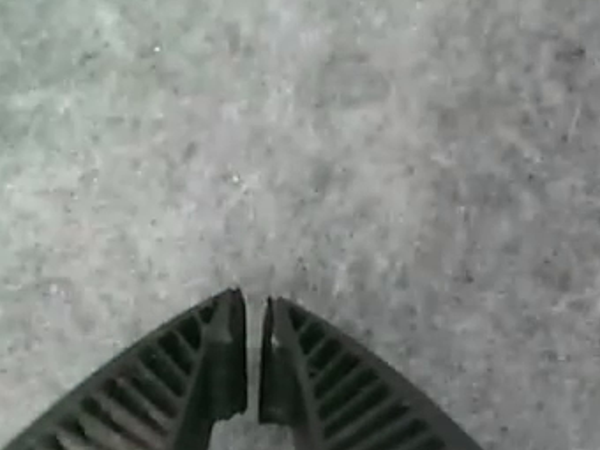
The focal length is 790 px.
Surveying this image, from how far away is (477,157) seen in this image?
0.138 metres

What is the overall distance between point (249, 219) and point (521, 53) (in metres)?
0.056

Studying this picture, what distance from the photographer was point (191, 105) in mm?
135

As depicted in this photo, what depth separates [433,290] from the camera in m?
0.137

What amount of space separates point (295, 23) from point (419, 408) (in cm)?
7.0

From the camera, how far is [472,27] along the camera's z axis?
0.455 feet

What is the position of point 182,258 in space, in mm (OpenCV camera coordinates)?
(-20, 6, 135)

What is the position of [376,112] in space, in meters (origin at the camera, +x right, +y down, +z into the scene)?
(0.013, -0.020, 0.137)

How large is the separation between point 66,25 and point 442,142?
0.221 ft

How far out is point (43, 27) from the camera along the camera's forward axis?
0.441 feet

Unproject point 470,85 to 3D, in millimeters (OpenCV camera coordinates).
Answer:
(30, -25, 138)

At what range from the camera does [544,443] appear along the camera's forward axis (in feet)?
0.450

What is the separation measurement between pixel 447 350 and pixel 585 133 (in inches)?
1.79

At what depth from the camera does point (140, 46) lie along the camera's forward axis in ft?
0.444

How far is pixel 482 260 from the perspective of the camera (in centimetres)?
13.8

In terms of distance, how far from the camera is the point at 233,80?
0.136 m

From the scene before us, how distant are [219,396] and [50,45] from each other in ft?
0.215

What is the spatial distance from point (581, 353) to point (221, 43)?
0.082 metres
